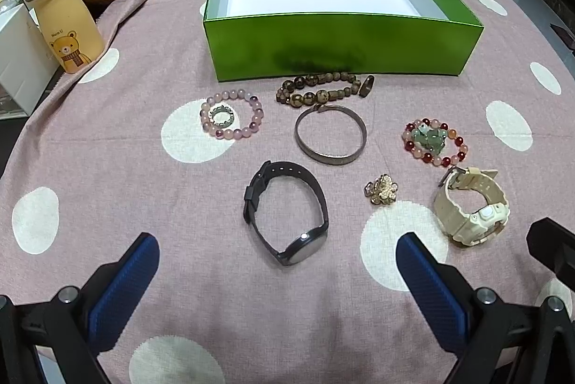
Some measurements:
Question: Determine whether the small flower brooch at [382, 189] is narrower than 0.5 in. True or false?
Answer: false

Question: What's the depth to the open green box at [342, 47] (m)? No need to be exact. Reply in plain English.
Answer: From the viewpoint of this photo, the open green box at [342, 47] is 0.25 m away.

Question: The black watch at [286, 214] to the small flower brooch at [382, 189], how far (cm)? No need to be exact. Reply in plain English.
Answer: The 3D distance between the black watch at [286, 214] and the small flower brooch at [382, 189] comes to 7 cm.

